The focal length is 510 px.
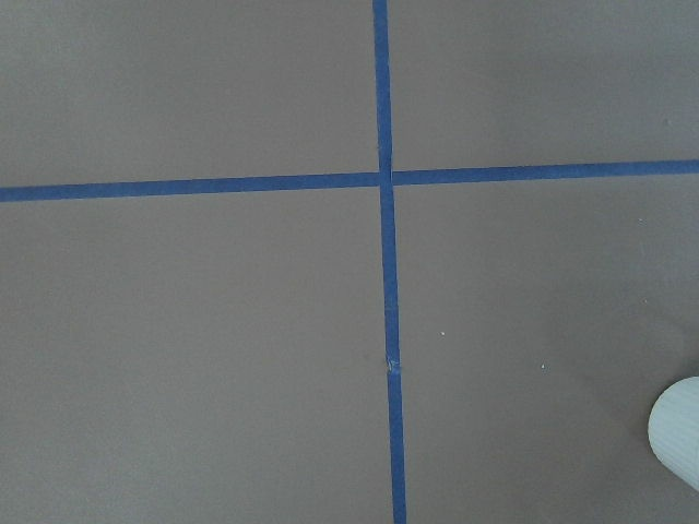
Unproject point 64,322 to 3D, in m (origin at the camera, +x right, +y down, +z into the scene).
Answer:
(-0.200, 0.041, 0.356)

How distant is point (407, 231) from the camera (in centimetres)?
36.4

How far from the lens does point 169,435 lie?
1.195ft

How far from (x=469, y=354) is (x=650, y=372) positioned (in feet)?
0.454

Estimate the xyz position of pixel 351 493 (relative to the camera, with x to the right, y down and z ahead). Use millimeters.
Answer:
(1, 168, 373)

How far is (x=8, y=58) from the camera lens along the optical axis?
0.345 meters

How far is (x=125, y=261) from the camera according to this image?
14.01 inches

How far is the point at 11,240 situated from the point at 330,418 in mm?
256

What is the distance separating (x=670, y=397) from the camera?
36.7 cm

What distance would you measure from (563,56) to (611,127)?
0.062m

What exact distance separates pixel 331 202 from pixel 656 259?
243mm

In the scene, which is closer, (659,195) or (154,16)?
(154,16)

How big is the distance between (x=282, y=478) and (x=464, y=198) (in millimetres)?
242

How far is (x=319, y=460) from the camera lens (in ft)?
1.214

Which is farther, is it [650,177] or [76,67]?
[650,177]

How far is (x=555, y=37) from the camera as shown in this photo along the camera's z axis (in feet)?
1.180

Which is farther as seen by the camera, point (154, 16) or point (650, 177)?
point (650, 177)

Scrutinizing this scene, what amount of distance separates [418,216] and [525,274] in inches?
3.51

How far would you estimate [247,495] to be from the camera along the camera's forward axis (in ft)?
1.211

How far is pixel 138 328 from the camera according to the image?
0.359 m

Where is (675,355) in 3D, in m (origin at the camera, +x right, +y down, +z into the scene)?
(0.243, 0.068, 0.379)
